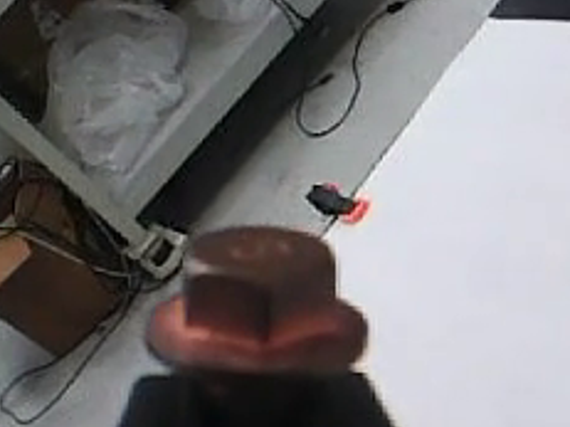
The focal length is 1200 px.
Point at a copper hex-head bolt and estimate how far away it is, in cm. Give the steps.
Location: (260, 307)
Edges: (257, 228), (257, 373)
Size in the image = 373 − 228 = 145 px
True size ≈ 1.4 cm
Depth = focal length × true size / size in the image = 1200 × 1.4 / 145 = 11.6 cm
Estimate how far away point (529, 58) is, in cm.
77.7
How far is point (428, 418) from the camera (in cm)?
60.5
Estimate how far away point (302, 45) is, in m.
3.074
